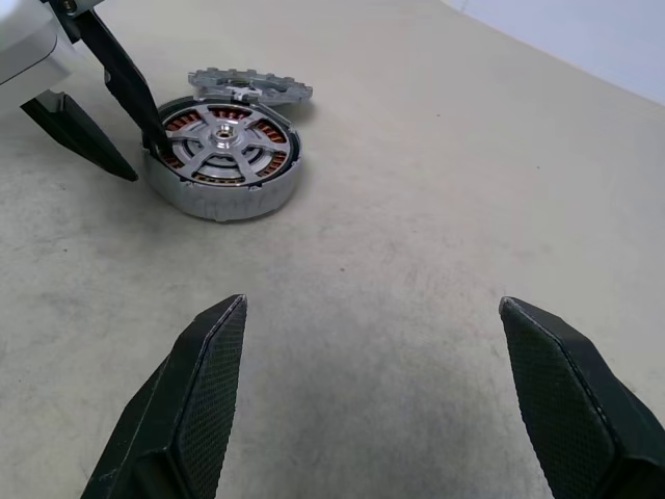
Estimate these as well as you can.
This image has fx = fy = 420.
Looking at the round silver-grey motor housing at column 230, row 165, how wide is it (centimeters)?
8.4 centimeters
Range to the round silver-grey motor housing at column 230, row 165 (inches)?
8.9 inches
